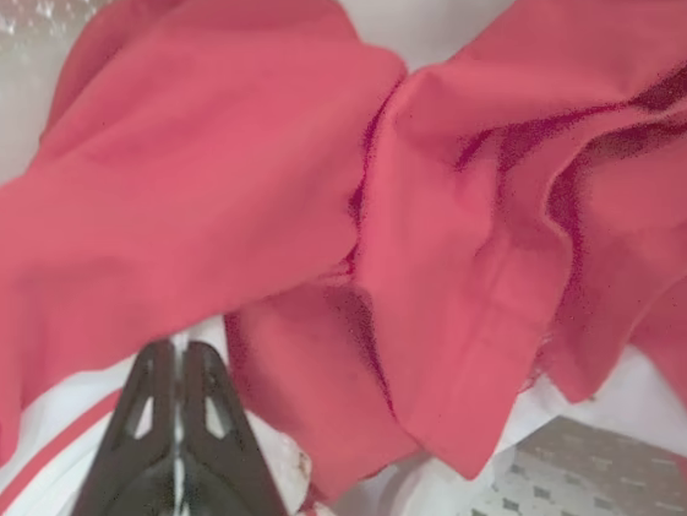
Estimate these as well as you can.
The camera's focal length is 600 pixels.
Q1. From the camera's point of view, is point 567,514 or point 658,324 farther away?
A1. point 567,514

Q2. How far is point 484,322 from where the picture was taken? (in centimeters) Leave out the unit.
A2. 19.1

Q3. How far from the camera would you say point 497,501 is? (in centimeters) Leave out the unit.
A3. 24.5

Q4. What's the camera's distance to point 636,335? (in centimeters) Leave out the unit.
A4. 18.7

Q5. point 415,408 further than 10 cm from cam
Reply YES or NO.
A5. YES

